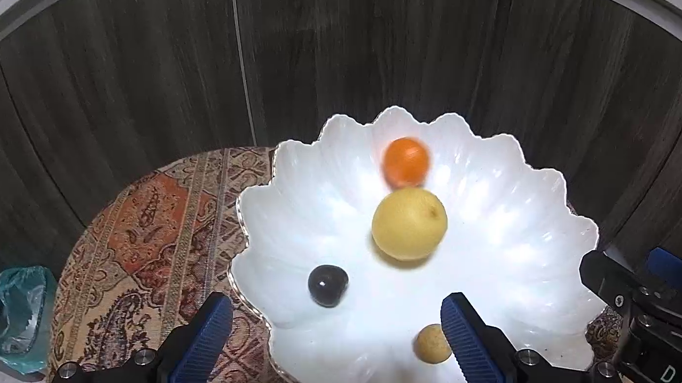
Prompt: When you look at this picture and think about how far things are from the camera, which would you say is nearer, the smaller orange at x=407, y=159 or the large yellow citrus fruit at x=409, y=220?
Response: the large yellow citrus fruit

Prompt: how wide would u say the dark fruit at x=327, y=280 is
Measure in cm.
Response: ~2.7 cm

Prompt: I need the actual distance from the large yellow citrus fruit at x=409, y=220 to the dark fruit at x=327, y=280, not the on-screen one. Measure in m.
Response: ~0.070 m

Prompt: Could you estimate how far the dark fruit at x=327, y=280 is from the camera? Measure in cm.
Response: ~20.4 cm

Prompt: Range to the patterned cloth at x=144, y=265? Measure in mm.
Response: ~237 mm

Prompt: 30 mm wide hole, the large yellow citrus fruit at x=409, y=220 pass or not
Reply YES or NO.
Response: NO

